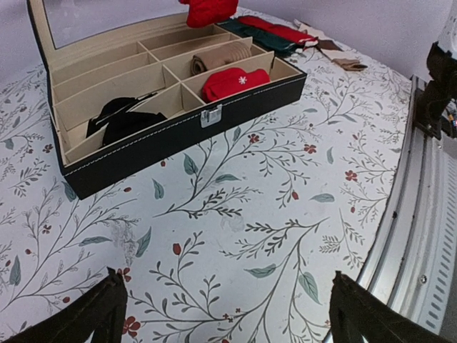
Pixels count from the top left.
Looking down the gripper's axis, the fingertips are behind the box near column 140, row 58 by 0.317 metres.
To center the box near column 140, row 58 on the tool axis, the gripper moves 0.136 metres left and 0.096 metres up.
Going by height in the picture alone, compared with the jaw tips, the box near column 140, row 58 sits higher.
